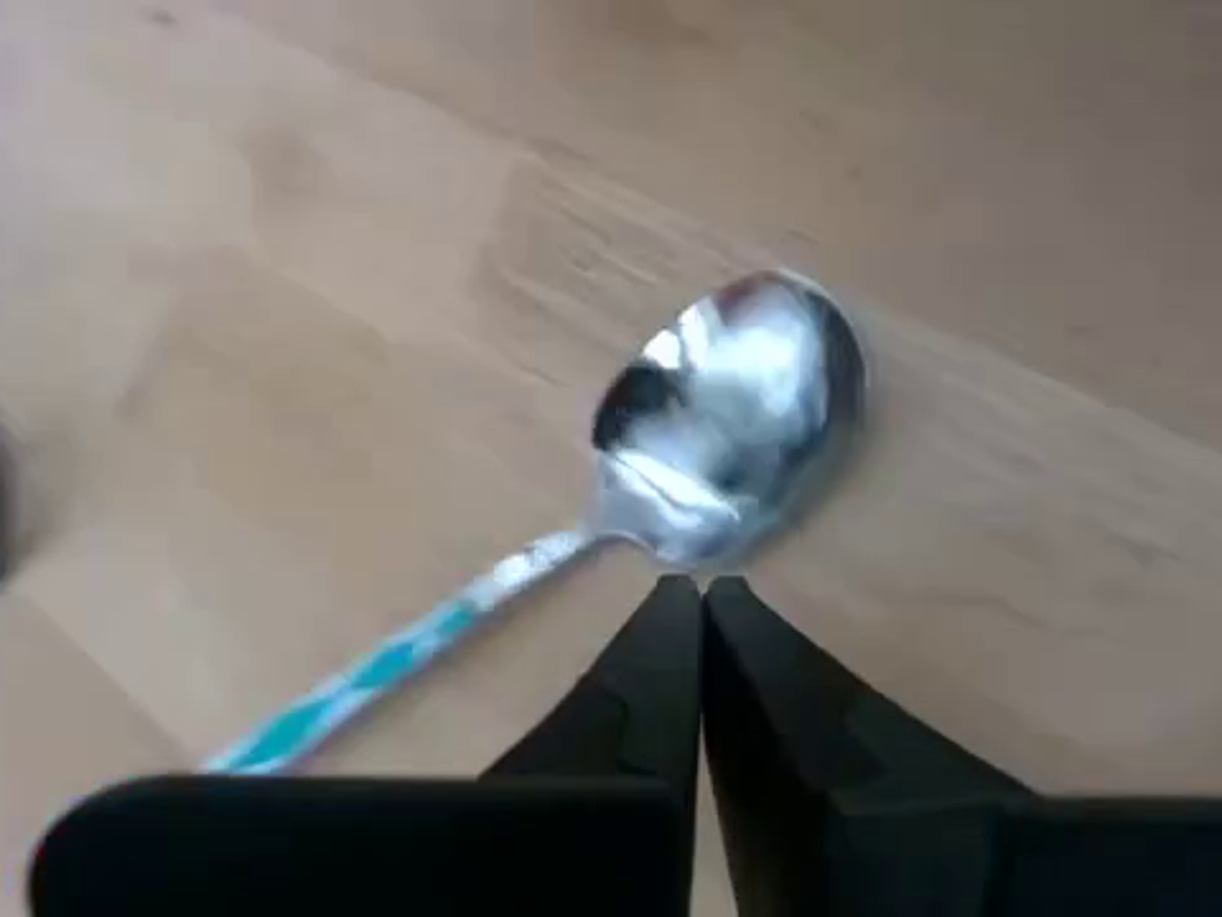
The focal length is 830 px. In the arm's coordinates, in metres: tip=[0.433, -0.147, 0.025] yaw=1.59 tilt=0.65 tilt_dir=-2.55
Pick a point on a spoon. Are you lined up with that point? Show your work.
Spoon: pixel (678, 459)
Where the gripper would land, going straight down: (756, 603)
Gap right in the image ≈ -0.010 m
Gap up in the image ≈ 0.023 m
Image right, in the arm's axes = (cos(yaw), sin(yaw)) = (cos(1.59), sin(1.59)) = (-0.019, 1.000)
Image up, in the arm's axes = (-sin(yaw), cos(yaw)) = (-1.000, -0.019)
Move = gap right × image right + gap up × image up = -0.010 × (-0.019, 1.000) + 0.023 × (-1.000, -0.019) = (-0.023, -0.010) m
Target = tip + move = (0.433, -0.147) + (-0.023, -0.010) = (0.410, -0.157) m
Distance to move = √((-0.023)² + (-0.010)²) = 0.025 m
Lined up (within 0.02 m)? 0.025 ≥ 0.02, so no
